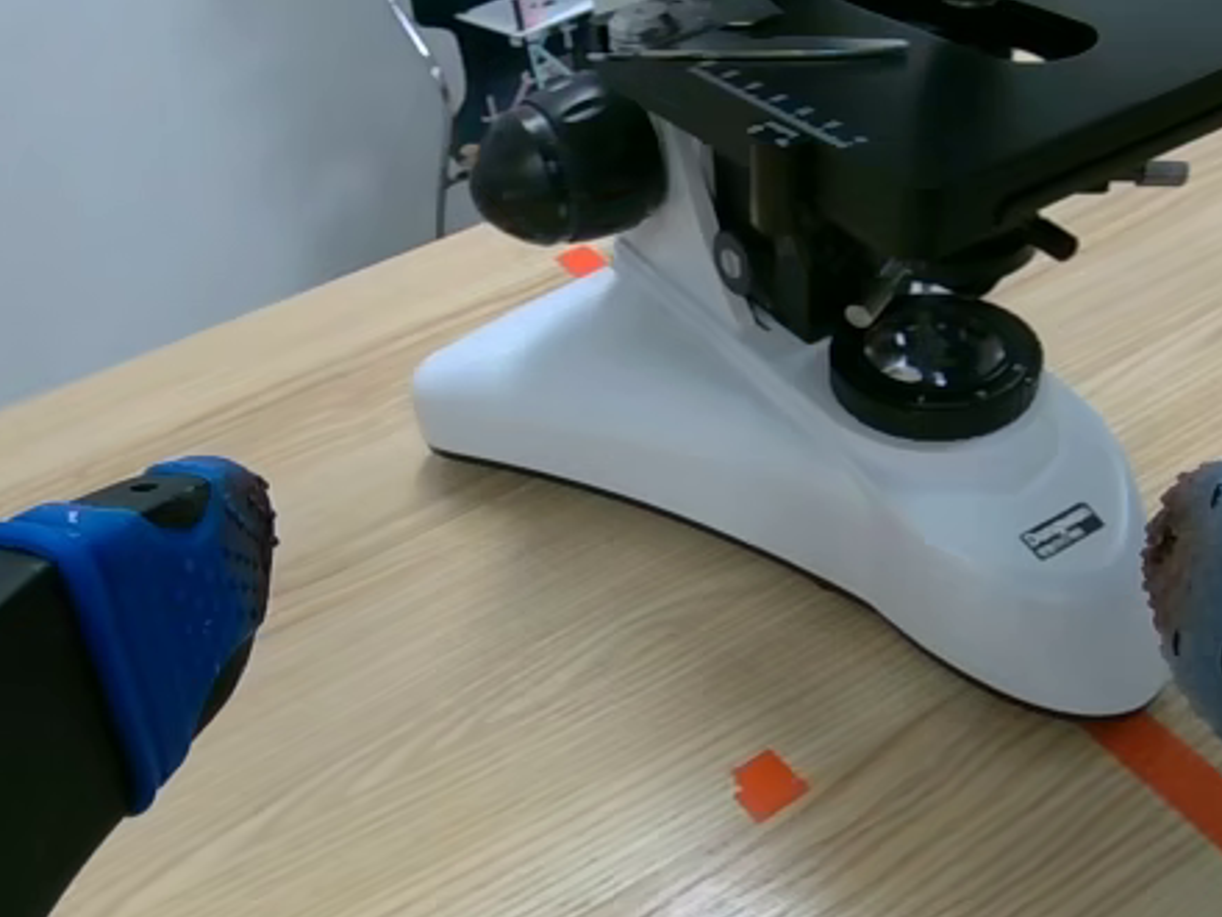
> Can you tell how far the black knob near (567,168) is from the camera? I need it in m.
0.352 metres.
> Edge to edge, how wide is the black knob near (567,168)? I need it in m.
0.062 metres.
